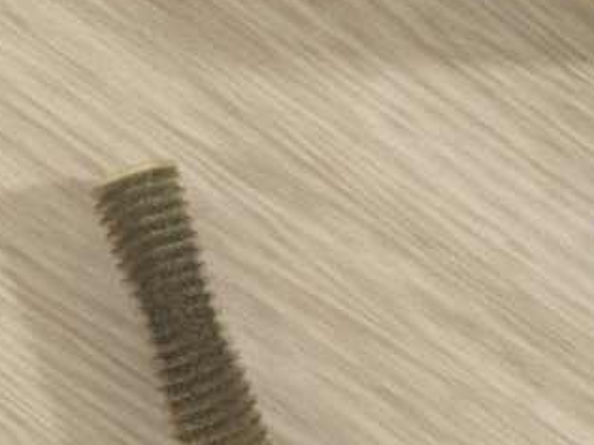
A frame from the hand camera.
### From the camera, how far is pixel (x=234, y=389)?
16.1 centimeters

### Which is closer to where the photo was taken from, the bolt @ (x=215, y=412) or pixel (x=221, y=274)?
the bolt @ (x=215, y=412)

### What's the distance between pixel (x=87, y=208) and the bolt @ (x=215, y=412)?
5.8 centimeters

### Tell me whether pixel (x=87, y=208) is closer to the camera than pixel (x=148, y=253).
nope

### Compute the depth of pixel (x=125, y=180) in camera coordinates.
16.0 centimeters

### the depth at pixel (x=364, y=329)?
19.0 centimeters

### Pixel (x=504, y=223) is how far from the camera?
19.6 centimeters

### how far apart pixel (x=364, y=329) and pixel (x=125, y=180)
6.6 centimeters

